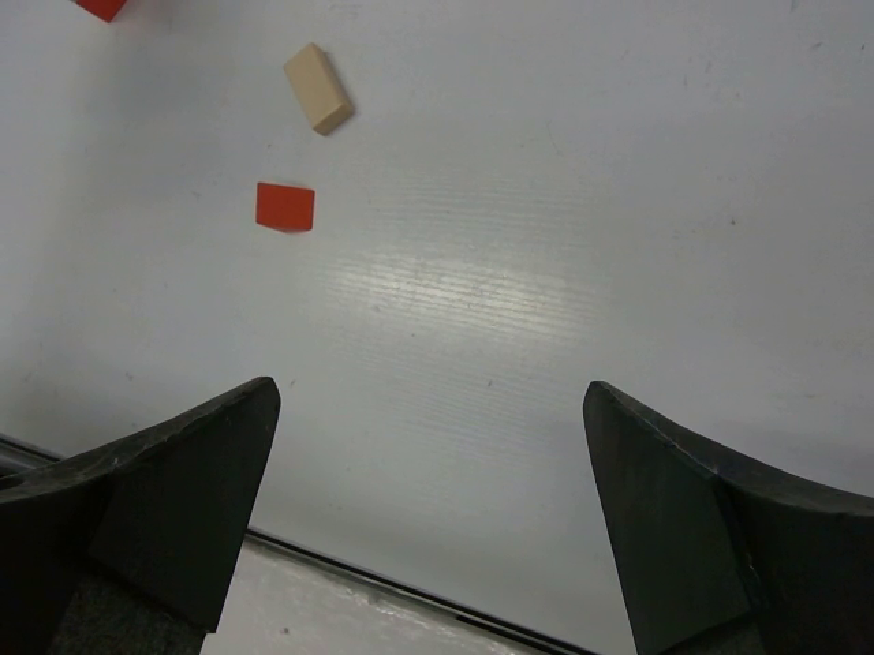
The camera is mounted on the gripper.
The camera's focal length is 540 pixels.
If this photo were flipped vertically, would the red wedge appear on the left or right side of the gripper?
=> left
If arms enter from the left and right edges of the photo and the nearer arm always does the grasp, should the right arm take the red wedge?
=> no
